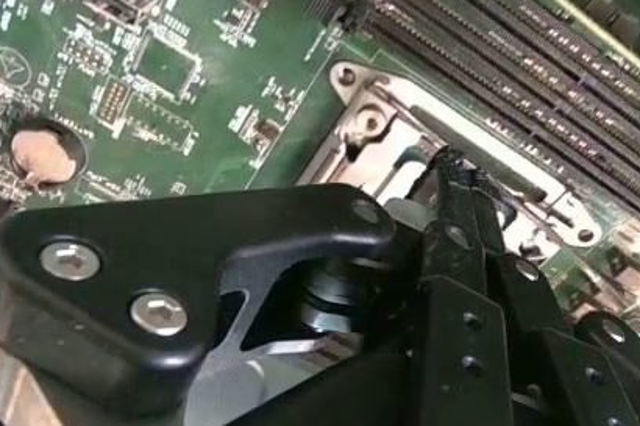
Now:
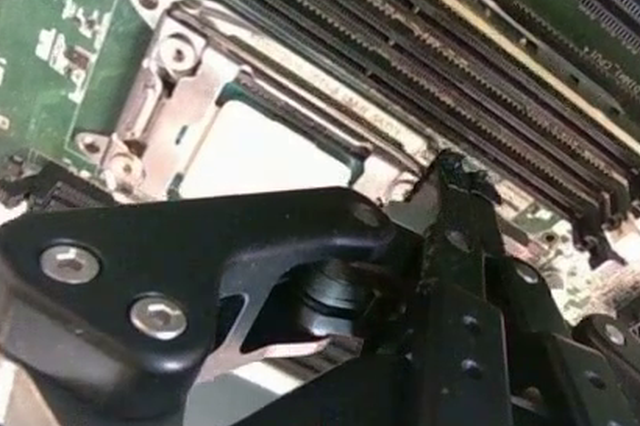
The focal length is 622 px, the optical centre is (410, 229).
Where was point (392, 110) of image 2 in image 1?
[542, 164]
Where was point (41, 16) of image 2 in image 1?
[242, 95]
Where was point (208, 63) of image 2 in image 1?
[394, 130]
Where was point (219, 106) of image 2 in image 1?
[396, 167]
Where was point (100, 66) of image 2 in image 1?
[286, 135]
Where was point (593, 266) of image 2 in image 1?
out of view
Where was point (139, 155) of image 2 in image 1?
hidden
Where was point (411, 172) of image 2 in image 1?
[554, 216]
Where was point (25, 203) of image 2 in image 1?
hidden
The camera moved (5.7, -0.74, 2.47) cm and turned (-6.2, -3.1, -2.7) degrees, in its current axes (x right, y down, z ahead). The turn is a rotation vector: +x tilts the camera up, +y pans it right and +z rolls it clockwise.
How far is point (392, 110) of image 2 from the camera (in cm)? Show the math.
Same point in image 1: (542, 164)
Lens distortion: small
Corrected for the turn = (542, 164) rotated by (6.2, 3.1, 2.7) degrees = (585, 101)
Parallax in x = 585 - 392 = 193 px
Pixels from centre = 585 - 410 = 175 px
Depth = (focal length × move right - pixels from centre × move ahead) / parallax = (622 × 5.7 - 175 × 2.47) / 193 = (3545.4 - 432.25) / 193 = 3113.15 / 193 = 16.1 cm
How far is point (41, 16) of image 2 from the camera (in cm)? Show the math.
Same point in image 1: (242, 95)
Lens distortion: small
Corrected for the turn = (242, 95) rotated by (6.2, 3.1, 2.7) degrees = (281, 18)
Parallax in x = 281 - 41 = 240 px
Pixels from centre = 281 - 410 = -129 px
Depth = (focal length × move right - pixels from centre × move ahead) / parallax = (622 × 5.7 - (-129) × 2.47) / 240 = (3545.4 - (-318.63)) / 240 = 3864.03 / 240 = 16.1 cm
